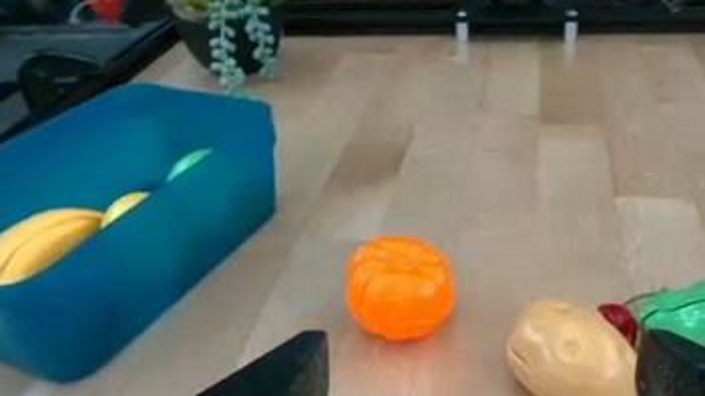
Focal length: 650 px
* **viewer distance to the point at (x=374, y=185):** 43.5 centimeters.
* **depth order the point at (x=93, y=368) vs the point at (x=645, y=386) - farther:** The point at (x=93, y=368).
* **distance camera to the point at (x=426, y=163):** 45.1 centimeters.
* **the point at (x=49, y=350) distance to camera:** 29.8 centimeters.
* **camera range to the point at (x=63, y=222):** 37.9 centimeters.
